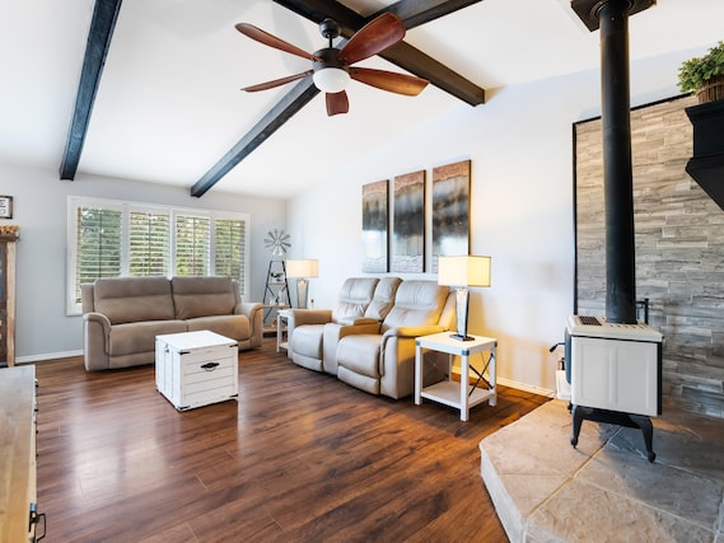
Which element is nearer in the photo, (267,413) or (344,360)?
(267,413)

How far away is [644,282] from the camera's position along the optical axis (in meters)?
2.93

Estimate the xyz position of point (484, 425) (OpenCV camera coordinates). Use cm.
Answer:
(91, 114, 284)

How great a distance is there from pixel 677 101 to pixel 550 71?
3.28ft

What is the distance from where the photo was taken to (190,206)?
236 inches

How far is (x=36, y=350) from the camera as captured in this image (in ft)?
15.6

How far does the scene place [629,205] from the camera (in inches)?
88.0

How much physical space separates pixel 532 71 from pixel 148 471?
4164 millimetres

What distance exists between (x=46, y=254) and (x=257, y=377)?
3222 millimetres

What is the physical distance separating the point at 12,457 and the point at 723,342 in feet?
12.5

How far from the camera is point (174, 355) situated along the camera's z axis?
126 inches

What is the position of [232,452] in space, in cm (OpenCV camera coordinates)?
(-82, 114, 244)

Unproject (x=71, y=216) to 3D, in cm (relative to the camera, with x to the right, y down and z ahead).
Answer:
(-373, -70, 498)

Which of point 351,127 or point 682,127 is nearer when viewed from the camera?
point 682,127

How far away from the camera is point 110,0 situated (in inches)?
94.1

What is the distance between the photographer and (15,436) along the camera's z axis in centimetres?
121

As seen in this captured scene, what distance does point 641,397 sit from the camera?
2.06 meters

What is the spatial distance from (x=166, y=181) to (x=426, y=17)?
4.54m

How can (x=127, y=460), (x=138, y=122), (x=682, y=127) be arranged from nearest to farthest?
(x=127, y=460) → (x=682, y=127) → (x=138, y=122)

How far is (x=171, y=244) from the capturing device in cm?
579

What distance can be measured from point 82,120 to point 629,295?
4.65 metres

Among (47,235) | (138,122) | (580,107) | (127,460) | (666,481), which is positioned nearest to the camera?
(666,481)

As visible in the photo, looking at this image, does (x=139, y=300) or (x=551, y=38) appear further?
(x=139, y=300)
